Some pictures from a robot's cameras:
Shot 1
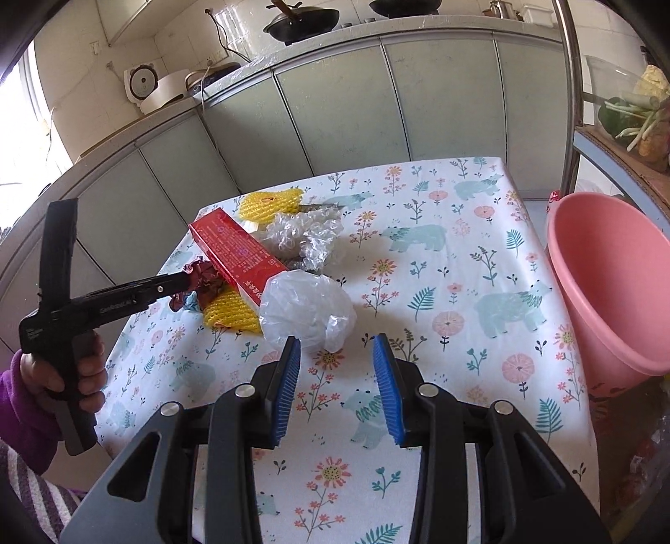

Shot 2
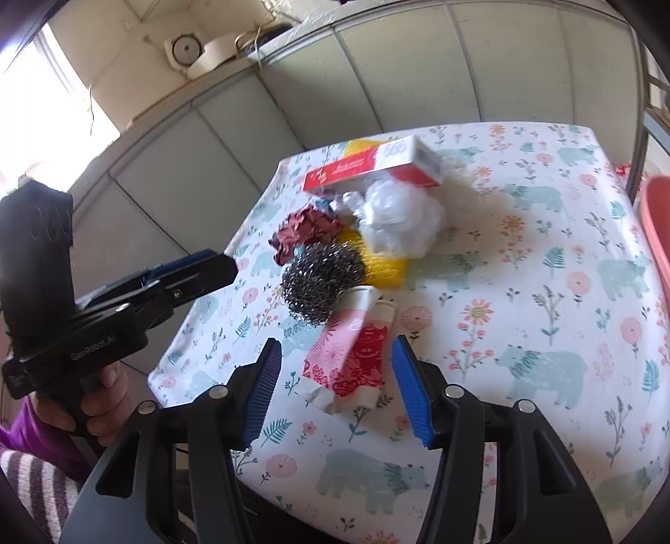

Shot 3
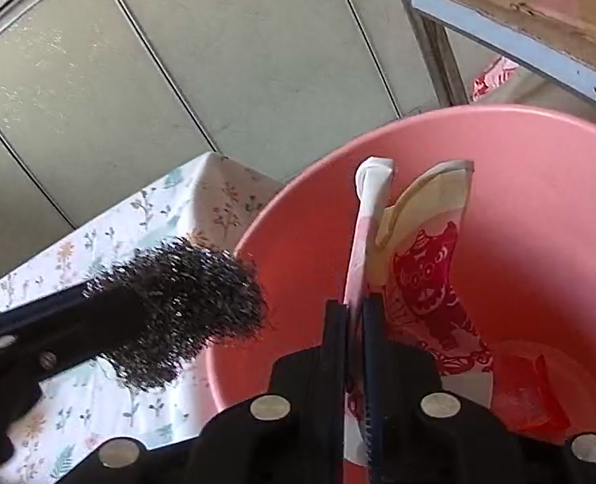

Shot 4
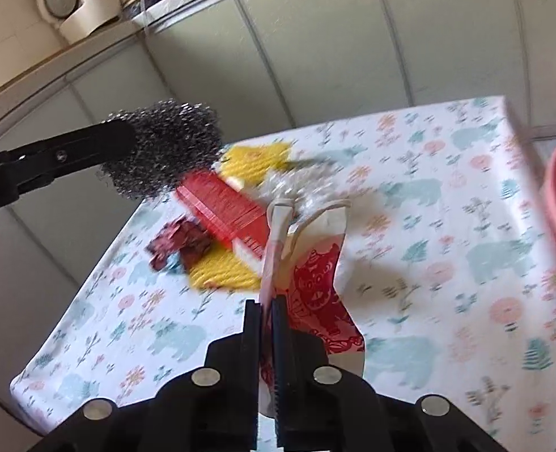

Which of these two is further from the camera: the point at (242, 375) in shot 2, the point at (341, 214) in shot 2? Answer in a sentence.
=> The point at (341, 214) in shot 2 is the farther one.
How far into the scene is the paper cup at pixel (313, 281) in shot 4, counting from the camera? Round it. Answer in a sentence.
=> The depth is 13cm.
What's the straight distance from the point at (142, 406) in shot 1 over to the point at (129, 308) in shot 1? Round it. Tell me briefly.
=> Straight line: 13cm.
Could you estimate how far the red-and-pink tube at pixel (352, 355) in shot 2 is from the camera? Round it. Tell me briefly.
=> Depth: 15cm.
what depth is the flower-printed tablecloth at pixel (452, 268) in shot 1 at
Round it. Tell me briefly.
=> Estimated at 20cm.
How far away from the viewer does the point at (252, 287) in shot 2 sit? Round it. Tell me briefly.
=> 28cm or so.
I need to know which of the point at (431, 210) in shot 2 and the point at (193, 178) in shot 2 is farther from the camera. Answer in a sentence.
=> The point at (193, 178) in shot 2 is further.
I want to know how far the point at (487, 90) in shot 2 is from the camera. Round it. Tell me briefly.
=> Looks like 59cm.
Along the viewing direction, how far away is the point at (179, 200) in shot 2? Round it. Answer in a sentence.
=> It's 61cm away.
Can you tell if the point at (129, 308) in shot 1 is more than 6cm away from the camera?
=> yes
